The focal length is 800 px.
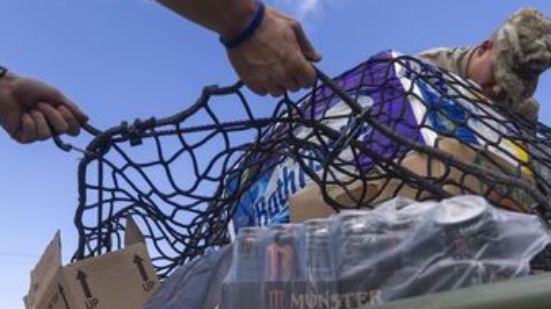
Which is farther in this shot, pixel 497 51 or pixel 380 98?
pixel 497 51

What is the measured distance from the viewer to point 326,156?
7.00 ft

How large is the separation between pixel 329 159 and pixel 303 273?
0.69 m

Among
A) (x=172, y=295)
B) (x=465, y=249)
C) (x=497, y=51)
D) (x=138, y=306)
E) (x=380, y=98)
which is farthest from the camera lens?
(x=497, y=51)

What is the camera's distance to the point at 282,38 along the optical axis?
5.75 ft

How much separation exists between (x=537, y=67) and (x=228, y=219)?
1.23 m

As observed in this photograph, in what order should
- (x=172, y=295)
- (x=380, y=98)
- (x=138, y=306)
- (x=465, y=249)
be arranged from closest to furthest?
(x=465, y=249) → (x=172, y=295) → (x=138, y=306) → (x=380, y=98)

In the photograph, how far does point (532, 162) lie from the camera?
7.24 feet

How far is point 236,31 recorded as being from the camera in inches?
68.3

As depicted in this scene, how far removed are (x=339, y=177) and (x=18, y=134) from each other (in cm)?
94

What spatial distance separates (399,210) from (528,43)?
1617mm

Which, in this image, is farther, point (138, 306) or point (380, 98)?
point (380, 98)

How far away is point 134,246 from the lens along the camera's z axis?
2121 mm

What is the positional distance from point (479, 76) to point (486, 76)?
0.03m

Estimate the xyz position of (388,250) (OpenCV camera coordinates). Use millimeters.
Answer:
(198, 170, 1393)

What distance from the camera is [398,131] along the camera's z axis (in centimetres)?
239

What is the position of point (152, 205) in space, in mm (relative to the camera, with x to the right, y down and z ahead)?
(-407, 170, 2641)

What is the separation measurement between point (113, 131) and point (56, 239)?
0.38m

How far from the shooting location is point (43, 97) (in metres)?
2.28

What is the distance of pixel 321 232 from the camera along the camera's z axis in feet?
4.83

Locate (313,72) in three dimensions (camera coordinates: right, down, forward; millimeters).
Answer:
(83, -179, 1809)

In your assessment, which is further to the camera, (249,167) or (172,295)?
(249,167)

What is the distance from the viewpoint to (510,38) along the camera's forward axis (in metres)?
2.93
